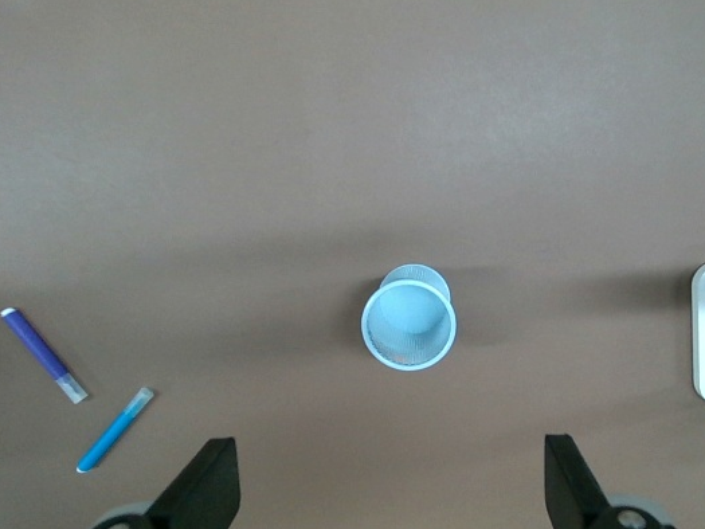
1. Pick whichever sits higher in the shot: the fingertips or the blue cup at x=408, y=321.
the blue cup at x=408, y=321
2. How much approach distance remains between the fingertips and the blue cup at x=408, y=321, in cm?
40.7
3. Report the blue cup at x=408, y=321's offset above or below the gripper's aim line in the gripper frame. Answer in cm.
6.0 down
